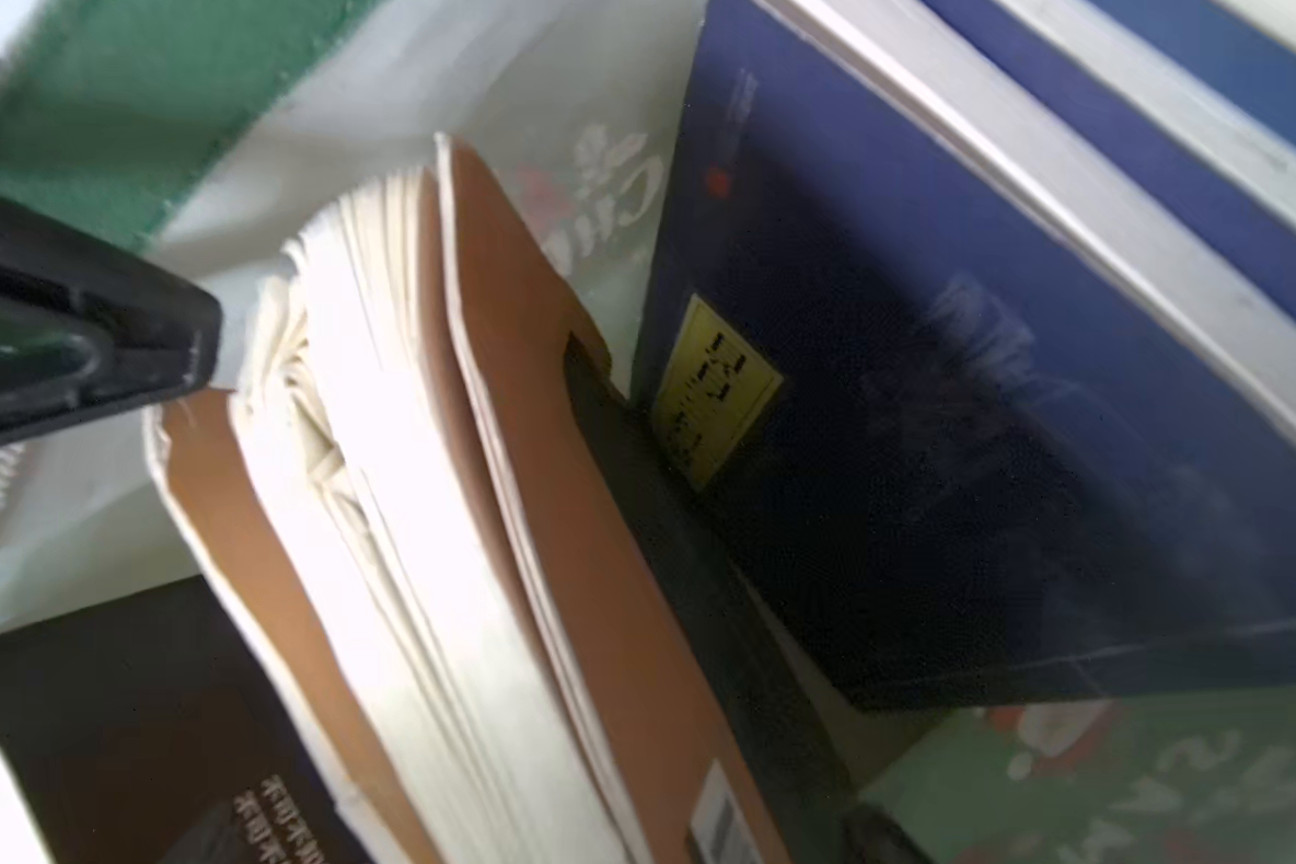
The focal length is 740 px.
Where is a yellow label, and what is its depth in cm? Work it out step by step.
Location: (716, 393)
Edge pixels: (666, 367), (748, 431)
Apparent size = √((748 − 666)² + (431 − 367)²) = 104 px
Real size ≈ 2.9 cm
Distance = focal length × real size / apparent size = 740 × 2.9 / 104 = 20.6 cm
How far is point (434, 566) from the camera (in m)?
0.082
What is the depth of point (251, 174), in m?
0.100
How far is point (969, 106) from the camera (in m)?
0.107
